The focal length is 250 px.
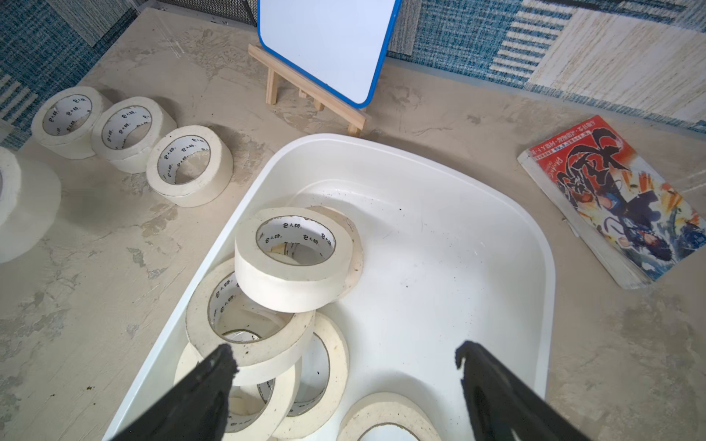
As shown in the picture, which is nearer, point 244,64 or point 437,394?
point 437,394

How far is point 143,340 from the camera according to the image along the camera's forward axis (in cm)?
32.9

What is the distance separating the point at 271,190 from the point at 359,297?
17.3 cm

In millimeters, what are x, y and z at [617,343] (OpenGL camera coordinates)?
(327, -142, -301)

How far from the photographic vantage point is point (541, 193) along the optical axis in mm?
369

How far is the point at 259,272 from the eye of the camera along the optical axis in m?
0.21

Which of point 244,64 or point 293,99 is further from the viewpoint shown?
point 244,64

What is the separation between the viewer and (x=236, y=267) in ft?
0.76

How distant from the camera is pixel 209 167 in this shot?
37.3 centimetres

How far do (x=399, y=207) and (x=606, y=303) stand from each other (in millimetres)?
284

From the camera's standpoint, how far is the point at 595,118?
0.39 meters

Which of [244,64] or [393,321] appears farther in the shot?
[244,64]

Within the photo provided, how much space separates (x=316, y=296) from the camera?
22.5cm

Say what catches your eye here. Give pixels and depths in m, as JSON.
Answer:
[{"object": "white storage box", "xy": [439, 267], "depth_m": 0.338}]

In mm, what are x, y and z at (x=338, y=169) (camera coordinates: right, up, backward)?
(-14, 65, -357)

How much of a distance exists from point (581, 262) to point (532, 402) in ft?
1.23

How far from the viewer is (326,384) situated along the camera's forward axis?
26.8 centimetres

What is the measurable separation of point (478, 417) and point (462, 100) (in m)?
0.46
